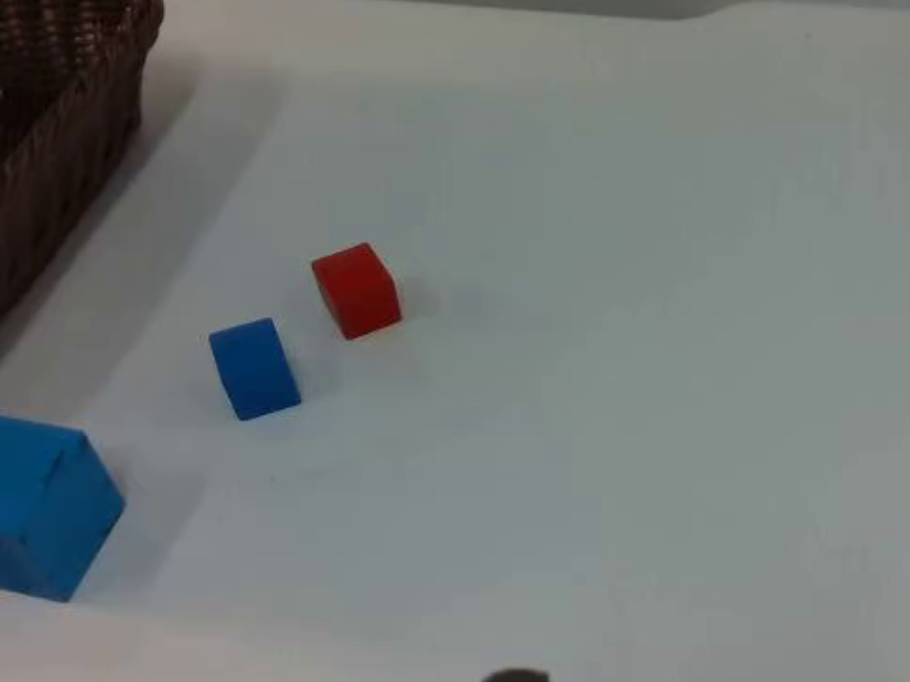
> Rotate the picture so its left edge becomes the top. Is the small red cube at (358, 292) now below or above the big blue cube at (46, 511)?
below
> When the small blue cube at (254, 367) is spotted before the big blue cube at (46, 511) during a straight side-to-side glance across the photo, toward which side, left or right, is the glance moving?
left
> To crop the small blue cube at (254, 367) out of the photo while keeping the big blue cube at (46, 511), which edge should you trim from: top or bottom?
top
